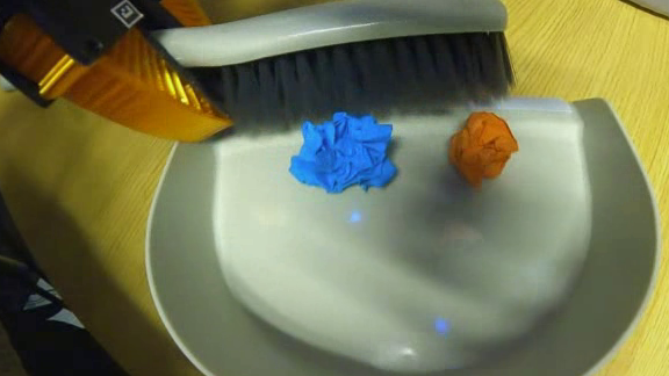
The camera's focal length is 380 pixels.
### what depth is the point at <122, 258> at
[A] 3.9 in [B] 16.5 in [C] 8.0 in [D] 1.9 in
[C]

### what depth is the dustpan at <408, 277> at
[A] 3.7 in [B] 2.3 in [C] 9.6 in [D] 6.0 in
[D]

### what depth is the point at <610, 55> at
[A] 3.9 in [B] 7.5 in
[B]

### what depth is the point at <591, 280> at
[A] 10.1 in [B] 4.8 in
[B]

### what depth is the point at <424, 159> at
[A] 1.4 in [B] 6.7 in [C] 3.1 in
[B]

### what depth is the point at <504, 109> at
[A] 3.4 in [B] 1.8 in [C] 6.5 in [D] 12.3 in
[C]

